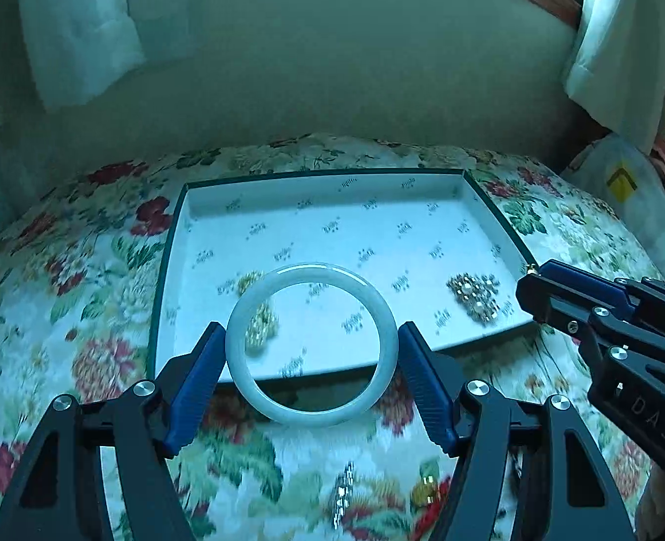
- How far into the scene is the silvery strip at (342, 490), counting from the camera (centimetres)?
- 15.6 cm.
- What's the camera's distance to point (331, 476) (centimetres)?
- 16.2 cm.
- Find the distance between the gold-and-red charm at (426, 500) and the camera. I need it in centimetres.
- 14.7 cm.
